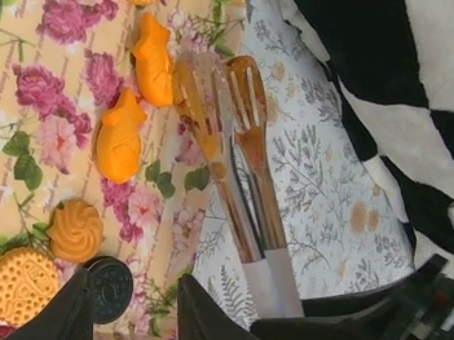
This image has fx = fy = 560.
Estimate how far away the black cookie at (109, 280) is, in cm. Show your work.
Real span ≈ 4.5 cm
Edges: (107, 257), (115, 320)
Apparent span = sqrt((115 - 107)^2 + (320 - 257)^2) = 64 px
Distance from the camera = focal length * real span / apparent span = 560 * 4.5 / 64 = 39.4 cm
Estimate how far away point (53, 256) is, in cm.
36.1
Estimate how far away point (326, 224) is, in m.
0.61
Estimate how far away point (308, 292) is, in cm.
59.7
